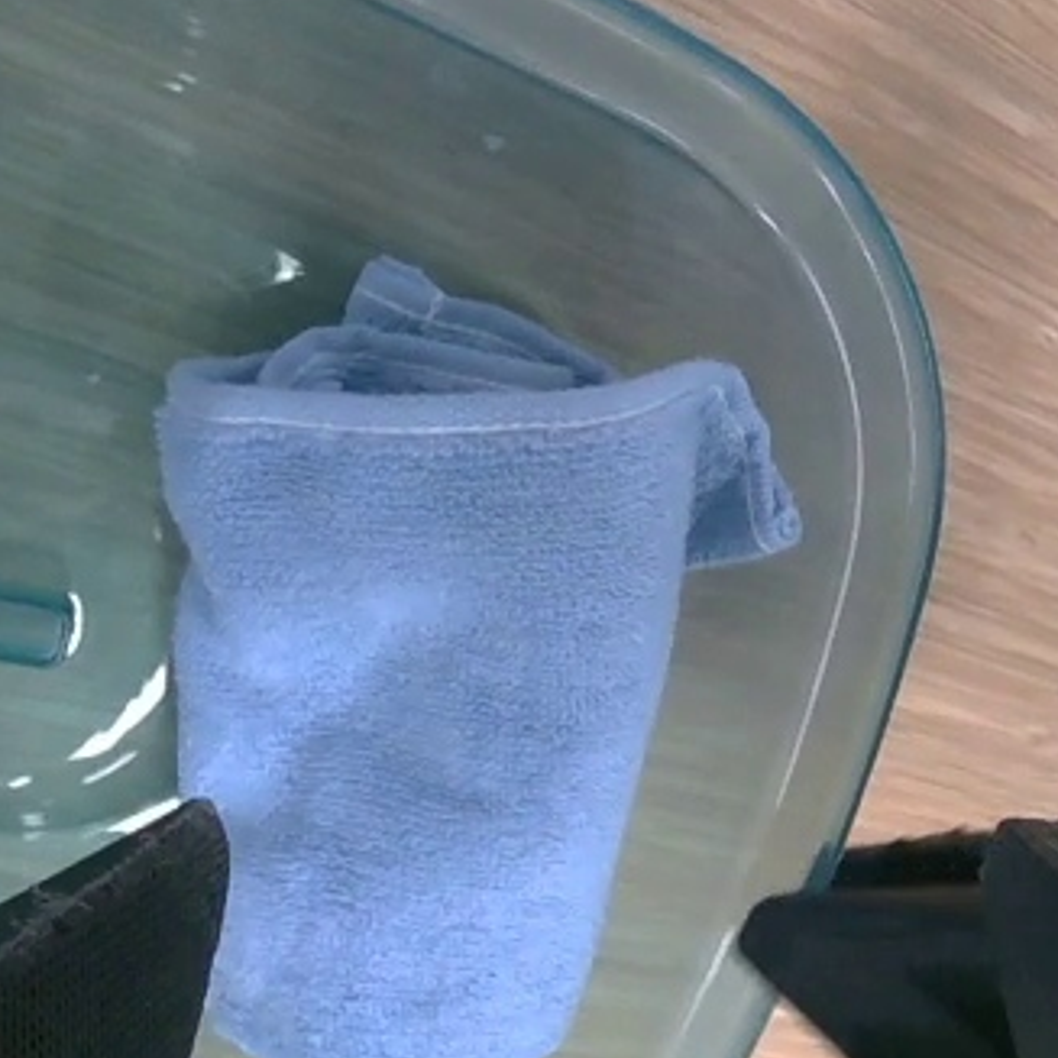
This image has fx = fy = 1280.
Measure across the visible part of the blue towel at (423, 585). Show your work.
True size ≈ 14.2 cm
Edge pixels: (217, 1026), (542, 332)
Apparent size = sqrt((542 - 217)^2 + (1026 - 332)^2) = 766 px
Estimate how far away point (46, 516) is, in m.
0.236
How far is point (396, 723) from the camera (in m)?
0.215
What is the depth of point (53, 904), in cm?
10.8
